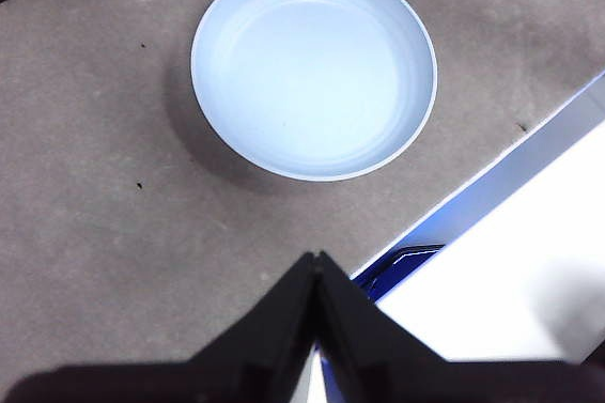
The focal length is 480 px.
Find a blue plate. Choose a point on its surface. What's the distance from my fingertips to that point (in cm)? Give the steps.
Where the fingertips would meet: at (318, 286), depth ~ 12.3 cm
Blue plate: at (313, 68), depth ~ 41.5 cm
Forward = object depth - fingertip depth = 41.5 - 12.3 = 29.2 cm
Right of the fingertips ~ -0.2 cm
Down from the fingertips ~ -11.6 cm
Distance = sqrt(forward**2 + right**2 + down**2) = sqrt(29.2**2 + (-0.2)**2 + (-11.6)**2) = 31.4 cm
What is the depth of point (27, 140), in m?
0.376
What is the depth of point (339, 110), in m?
0.405
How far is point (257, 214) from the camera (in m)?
0.375
